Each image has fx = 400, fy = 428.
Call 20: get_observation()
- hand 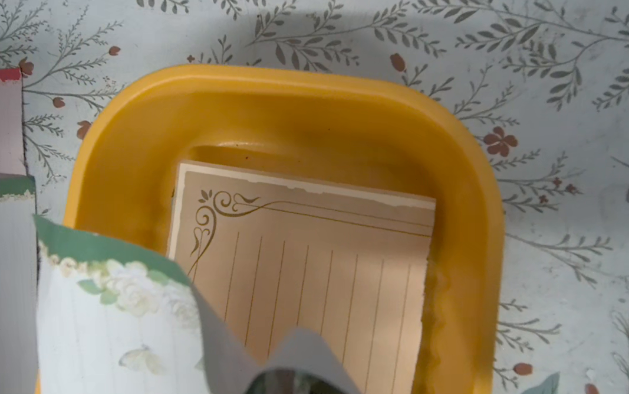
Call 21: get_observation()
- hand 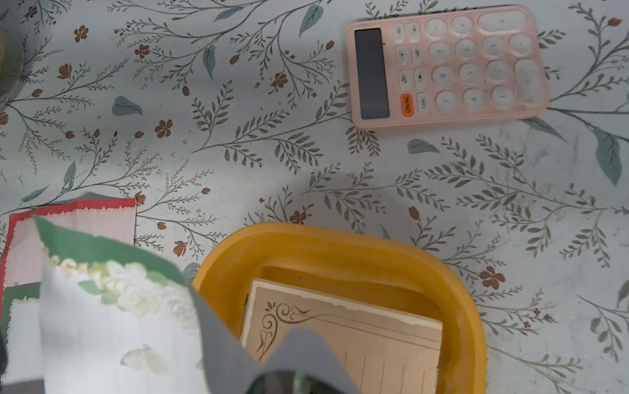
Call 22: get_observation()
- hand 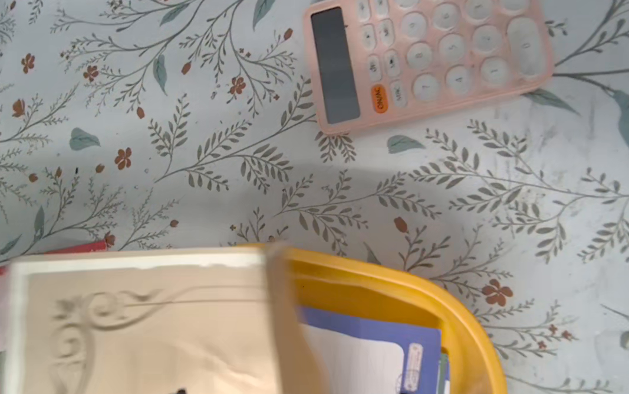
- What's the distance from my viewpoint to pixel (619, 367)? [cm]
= 22.1
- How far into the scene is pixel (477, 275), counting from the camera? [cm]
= 24.2
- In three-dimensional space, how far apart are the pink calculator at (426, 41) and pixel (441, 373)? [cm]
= 18.4
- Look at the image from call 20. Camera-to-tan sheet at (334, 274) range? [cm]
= 19.5
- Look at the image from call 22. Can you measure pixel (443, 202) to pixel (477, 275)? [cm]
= 4.5
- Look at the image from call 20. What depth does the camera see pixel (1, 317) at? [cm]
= 22.3
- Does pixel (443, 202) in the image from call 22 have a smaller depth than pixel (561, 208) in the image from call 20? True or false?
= false
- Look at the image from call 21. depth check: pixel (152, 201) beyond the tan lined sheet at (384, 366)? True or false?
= true
